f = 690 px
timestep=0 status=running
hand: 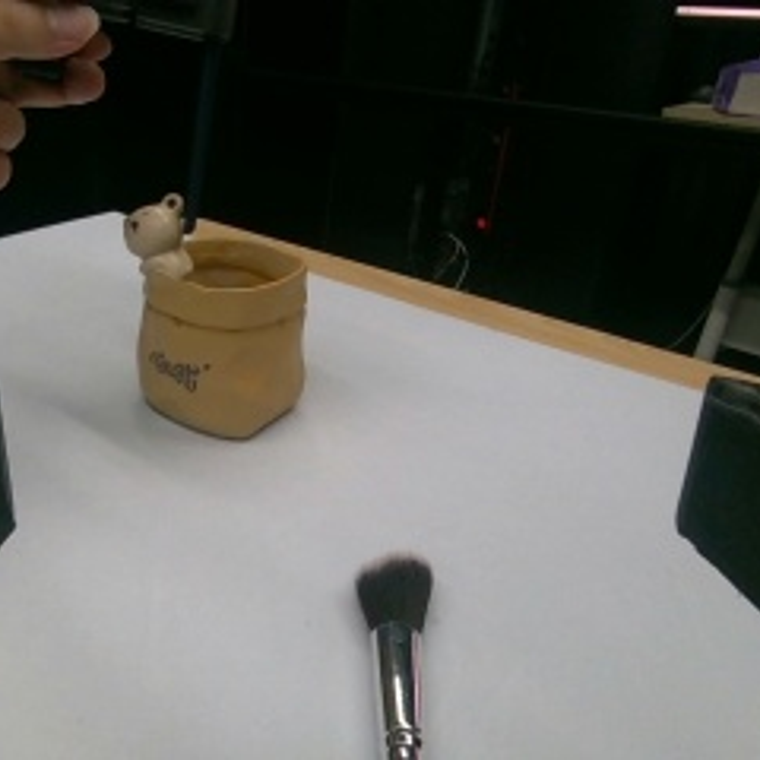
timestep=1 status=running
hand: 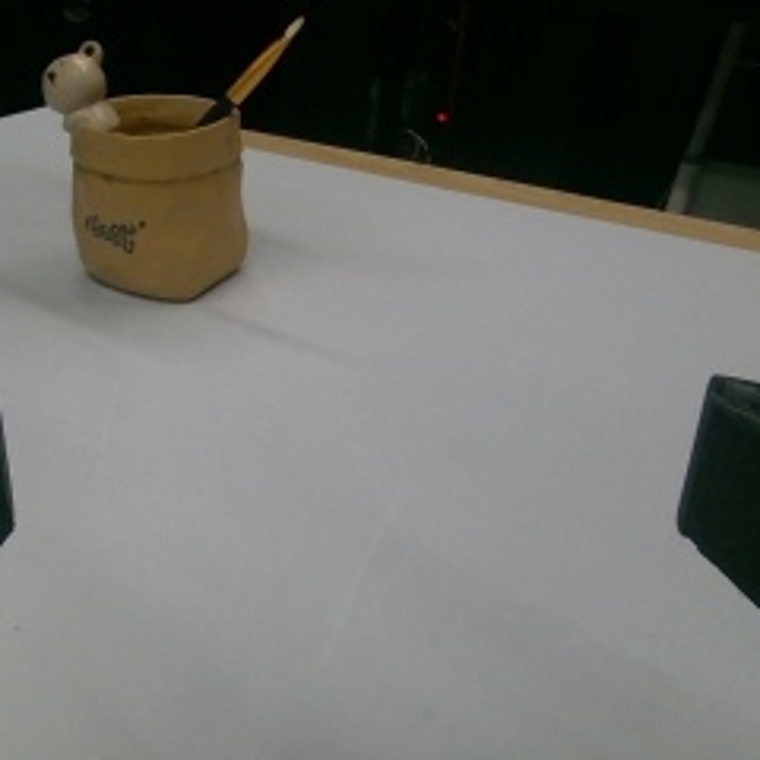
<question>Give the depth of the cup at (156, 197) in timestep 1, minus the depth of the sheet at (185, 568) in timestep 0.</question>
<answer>1.6 in</answer>
